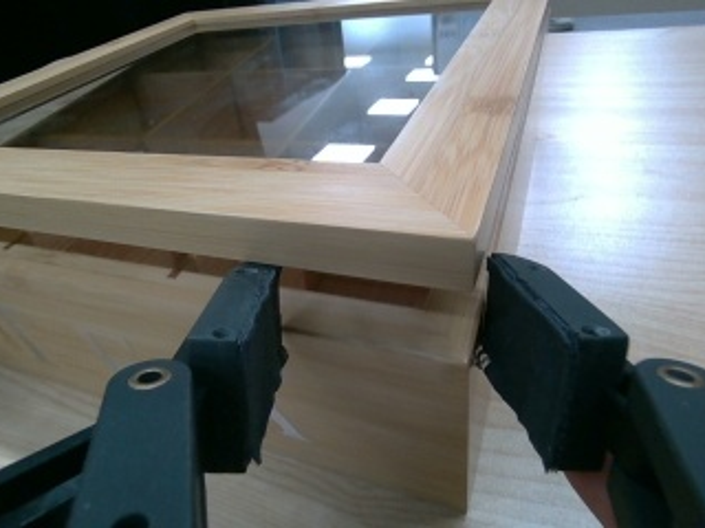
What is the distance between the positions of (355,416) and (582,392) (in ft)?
0.18

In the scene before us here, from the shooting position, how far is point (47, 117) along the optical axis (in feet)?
0.74

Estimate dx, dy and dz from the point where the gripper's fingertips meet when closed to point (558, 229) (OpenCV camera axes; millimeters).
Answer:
(91, -23, 116)

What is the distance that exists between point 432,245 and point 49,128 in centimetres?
22.3

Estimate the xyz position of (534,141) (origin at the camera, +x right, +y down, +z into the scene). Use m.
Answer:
(0.109, -0.074, 0.289)

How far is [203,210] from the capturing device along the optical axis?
0.09 metres

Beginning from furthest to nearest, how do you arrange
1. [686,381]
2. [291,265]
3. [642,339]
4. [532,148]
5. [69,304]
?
[532,148], [642,339], [69,304], [291,265], [686,381]

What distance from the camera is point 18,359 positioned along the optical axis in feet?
0.66

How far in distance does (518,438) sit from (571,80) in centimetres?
28.4

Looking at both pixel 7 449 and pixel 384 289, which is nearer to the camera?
pixel 384 289

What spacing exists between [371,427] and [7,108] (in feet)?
0.72

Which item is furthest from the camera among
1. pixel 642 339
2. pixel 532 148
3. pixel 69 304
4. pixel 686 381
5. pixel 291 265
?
pixel 532 148

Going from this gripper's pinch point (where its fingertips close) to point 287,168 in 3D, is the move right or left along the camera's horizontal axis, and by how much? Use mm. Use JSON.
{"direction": "left", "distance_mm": 20}

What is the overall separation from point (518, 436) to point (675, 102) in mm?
256

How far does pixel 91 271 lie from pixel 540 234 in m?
0.19

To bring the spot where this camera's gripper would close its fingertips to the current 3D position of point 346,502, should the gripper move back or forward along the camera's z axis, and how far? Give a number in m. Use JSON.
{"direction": "forward", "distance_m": 0.038}

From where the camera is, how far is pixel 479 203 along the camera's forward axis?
0.264ft

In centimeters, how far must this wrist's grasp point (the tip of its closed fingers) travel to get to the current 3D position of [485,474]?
7.9

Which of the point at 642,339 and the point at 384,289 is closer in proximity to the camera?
the point at 384,289

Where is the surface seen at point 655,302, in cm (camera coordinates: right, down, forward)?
(11.9, 1.5, 18.9)

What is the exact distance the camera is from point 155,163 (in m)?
0.11

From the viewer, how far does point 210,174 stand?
10.0 centimetres

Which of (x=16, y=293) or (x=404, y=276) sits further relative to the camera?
(x=16, y=293)

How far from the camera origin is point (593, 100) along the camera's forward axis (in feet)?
1.04

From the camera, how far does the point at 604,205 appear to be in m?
0.24

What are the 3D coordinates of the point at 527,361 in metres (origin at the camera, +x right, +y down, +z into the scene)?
(0.029, 0.016, 0.080)

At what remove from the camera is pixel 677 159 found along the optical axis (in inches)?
9.99
